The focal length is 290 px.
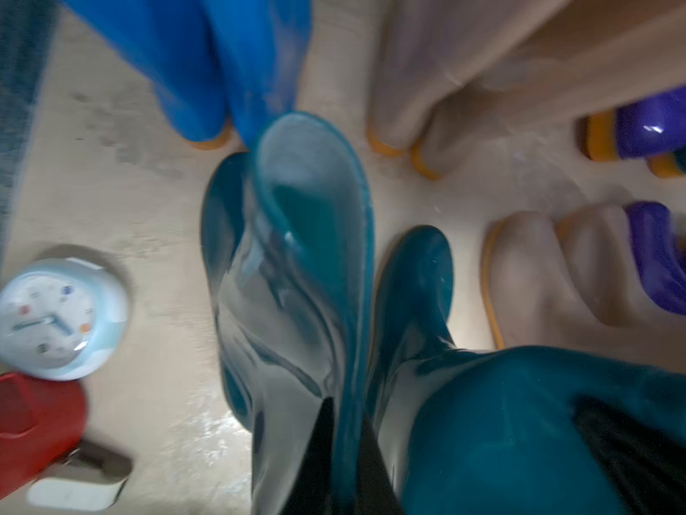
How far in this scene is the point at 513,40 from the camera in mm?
164

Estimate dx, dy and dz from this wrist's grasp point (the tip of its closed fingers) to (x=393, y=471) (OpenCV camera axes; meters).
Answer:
(0.029, 0.072, 0.079)

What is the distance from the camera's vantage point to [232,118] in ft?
0.942

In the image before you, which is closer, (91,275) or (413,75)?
(413,75)

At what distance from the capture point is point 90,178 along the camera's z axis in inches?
12.22

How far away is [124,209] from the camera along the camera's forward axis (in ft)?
1.023

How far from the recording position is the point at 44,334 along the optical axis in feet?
0.870

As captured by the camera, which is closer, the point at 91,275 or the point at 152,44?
the point at 152,44

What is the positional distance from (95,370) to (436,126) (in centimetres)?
42.3

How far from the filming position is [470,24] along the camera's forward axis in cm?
18.2

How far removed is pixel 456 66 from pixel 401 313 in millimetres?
216

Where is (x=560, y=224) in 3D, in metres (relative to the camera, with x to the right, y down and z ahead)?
(0.289, -0.041, 0.377)

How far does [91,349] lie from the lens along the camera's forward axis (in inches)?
10.61

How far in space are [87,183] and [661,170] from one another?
729 mm

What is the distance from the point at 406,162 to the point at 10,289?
1.349 ft

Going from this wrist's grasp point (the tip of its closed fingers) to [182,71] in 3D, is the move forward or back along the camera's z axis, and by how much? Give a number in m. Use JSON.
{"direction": "forward", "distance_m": 0.107}

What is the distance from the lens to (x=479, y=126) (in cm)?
24.4

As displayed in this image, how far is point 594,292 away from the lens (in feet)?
1.079

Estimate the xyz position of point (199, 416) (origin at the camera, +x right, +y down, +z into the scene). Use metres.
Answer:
(-0.149, 0.155, 0.306)

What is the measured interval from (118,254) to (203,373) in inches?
5.82

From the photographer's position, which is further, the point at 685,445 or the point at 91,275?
the point at 91,275

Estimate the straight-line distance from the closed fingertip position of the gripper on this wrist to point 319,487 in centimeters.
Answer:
3.6

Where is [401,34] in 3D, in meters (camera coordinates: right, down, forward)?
(0.056, -0.198, 0.268)

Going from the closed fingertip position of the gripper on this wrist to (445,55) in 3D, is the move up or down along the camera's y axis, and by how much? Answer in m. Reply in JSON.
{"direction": "up", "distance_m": 0.189}

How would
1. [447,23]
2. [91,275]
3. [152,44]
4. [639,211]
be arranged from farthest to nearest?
[639,211]
[91,275]
[447,23]
[152,44]

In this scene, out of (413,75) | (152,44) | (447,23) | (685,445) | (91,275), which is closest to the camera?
(685,445)

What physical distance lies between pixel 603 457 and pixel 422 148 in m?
0.294
